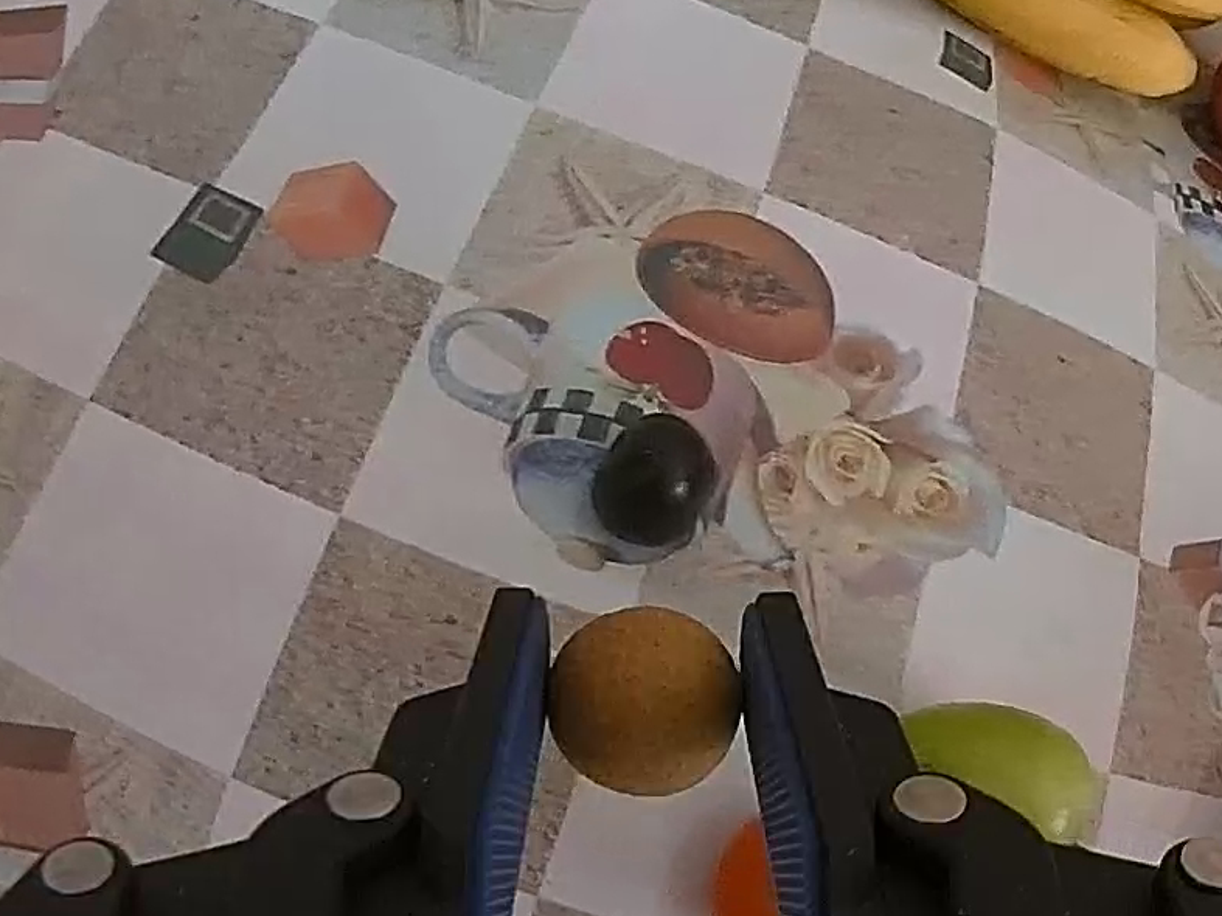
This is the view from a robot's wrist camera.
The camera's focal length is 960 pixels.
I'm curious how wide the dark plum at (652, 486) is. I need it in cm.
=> 2.6 cm
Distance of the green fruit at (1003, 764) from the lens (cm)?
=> 16.8 cm
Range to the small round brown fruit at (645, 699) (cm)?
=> 11.1 cm
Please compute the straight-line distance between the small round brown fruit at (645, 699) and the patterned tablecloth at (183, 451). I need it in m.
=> 0.134 m
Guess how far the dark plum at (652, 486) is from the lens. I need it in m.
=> 0.193 m
